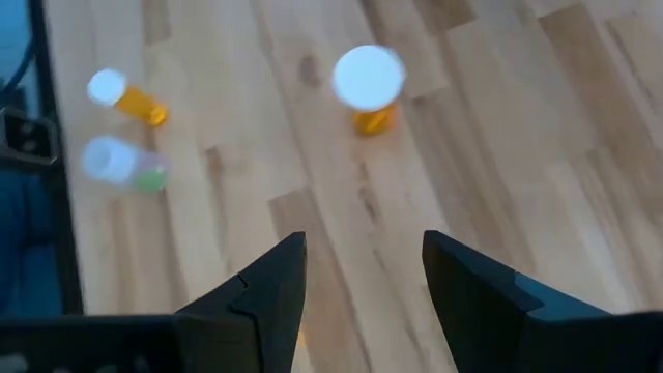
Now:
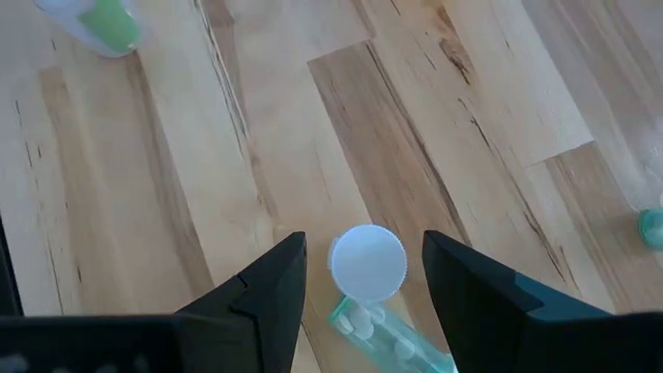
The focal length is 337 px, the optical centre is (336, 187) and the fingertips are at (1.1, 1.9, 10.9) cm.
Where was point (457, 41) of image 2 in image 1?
[370, 189]
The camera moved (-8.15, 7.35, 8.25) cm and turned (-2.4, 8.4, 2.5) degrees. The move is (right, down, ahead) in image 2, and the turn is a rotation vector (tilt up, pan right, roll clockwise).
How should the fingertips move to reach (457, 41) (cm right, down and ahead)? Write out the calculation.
Same point in image 1: (370, 189)
Lens distortion: small
Without the rotation = (370, 189) rotated by (2.4, -8.4, -2.5) degrees = (320, 174)
Disparity in x = 320 - 457 = -137 px
Pixels from centre = 320 - 336 = -16 px
Depth = (focal length × move right - pixels from centre × move ahead) / disparity = (337 × (-8.15) - (-16) × 8.25) / (-137) = (-2746.55 - (-132)) / (-137) = -2614.55 / (-137) = 19.1 cm
Right of the camera = (x - centre x) × depth / focal length = (457 - 336) × 19.1 / 337 = 6.9 cm
Down from the camera = (y - centre y) × depth / focal length = (41 - 187) × 19.1 / 337 = -8.3 cm
Offset = (right, down, depth) - fingertips = (6.9, -8.3, 19.1) - (1.1, 1.9, 10.9) = (5.8, -10.2, 8.2) cm
Between the fingers? no
